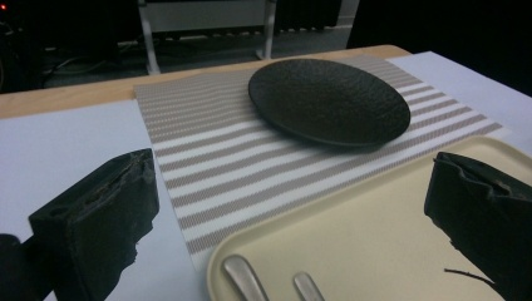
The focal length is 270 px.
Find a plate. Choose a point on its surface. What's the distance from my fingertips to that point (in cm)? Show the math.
Where the fingertips would meet: at (289, 168), depth ≈ 11.4 cm
Plate: at (329, 102), depth ≈ 37.1 cm
Forward = object depth - fingertip depth = 37.1 - 11.4 = 25.7 cm
Right of the fingertips ≈ 7.6 cm
Down from the fingertips ≈ -7.4 cm
Total distance = sqrt(forward^2 + right^2 + down^2) = sqrt(25.7^2 + 7.6^2 + (-7.4)^2) = 27.8 cm
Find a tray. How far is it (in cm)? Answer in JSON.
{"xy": [378, 240], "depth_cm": 22.4}
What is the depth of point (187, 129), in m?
0.311
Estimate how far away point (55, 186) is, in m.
0.236
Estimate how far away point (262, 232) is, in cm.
21.4
